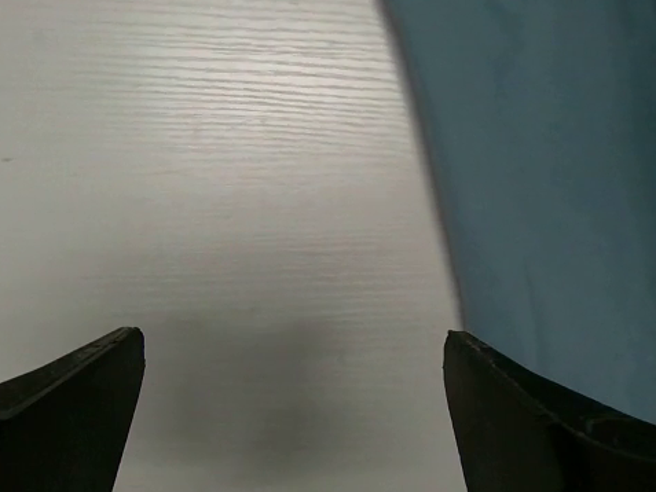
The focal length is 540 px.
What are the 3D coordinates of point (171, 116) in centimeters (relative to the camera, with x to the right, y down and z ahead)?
(-6.8, -5.6, 23.5)

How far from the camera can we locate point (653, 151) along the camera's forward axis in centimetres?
26.4

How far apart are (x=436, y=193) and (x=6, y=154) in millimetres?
191

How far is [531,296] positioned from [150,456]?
20.2 cm

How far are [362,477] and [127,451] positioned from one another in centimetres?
11.7

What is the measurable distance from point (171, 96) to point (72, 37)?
0.152ft

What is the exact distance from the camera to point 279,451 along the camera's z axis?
0.855 ft

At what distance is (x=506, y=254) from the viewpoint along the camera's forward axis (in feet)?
0.860

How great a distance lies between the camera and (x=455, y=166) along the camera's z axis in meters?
0.253

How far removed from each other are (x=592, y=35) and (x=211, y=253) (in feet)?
0.654

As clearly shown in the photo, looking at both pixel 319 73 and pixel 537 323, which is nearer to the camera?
pixel 319 73

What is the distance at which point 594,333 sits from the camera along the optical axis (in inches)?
10.74

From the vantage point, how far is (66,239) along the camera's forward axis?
0.775 feet

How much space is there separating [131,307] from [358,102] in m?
0.138

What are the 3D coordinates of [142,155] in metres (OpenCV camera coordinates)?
(-0.081, -0.039, 0.236)

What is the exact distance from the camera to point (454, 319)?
0.263 meters

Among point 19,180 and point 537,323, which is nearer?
point 19,180

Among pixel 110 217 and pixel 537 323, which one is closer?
pixel 110 217

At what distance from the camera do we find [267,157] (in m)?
0.242

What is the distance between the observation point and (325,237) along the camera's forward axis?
25.0cm

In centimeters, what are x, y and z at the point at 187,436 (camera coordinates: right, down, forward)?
(-6.8, 9.2, 25.4)
